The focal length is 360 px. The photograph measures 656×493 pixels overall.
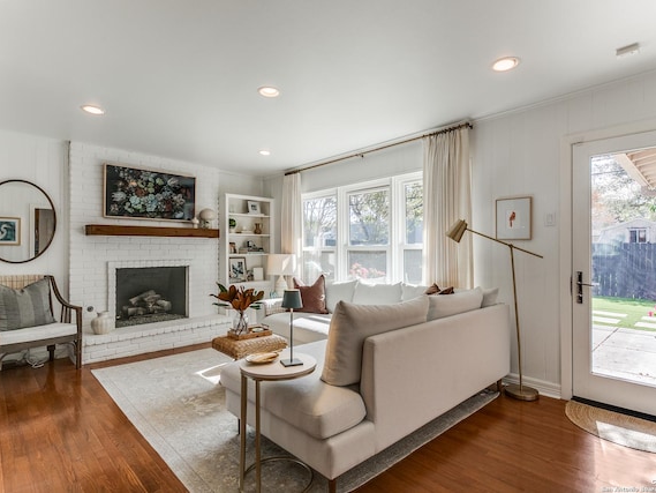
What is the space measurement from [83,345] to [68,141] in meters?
2.37

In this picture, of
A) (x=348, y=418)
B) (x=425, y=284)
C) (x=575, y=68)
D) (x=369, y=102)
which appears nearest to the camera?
(x=348, y=418)

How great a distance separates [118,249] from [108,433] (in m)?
2.78

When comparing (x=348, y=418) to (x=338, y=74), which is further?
(x=338, y=74)

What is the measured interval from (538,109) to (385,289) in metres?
2.22

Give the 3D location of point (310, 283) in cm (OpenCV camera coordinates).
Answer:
(-26, 57, 556)

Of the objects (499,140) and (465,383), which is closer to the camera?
(465,383)

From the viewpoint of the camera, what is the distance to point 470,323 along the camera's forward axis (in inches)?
105

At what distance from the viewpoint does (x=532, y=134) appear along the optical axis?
3.19m

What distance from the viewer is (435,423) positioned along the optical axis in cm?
261

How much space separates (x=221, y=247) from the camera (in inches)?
220

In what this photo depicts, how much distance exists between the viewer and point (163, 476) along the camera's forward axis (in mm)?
1998

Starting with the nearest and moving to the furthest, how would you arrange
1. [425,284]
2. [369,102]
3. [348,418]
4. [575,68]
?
[348,418]
[575,68]
[369,102]
[425,284]

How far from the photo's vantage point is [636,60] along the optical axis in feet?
7.97

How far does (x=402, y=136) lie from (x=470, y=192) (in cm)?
104

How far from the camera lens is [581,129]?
9.56 ft

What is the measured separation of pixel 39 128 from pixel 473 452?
4.92 m

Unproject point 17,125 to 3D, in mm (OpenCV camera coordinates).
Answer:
(-3178, -1240, 3753)

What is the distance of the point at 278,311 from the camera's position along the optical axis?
4556 mm

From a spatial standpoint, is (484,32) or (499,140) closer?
(484,32)

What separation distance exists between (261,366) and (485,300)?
207 centimetres

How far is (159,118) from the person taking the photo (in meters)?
3.48

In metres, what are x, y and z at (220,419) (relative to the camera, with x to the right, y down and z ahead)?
(-0.78, 1.26, 2.64)
